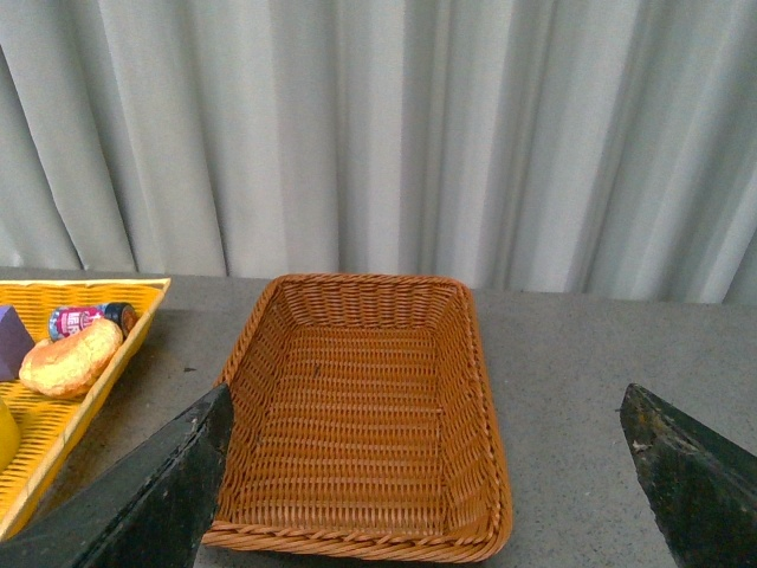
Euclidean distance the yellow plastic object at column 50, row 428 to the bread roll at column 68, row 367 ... 0.06 meters
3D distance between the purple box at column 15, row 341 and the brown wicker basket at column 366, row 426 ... 0.40 meters
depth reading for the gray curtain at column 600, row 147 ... 0.59 meters
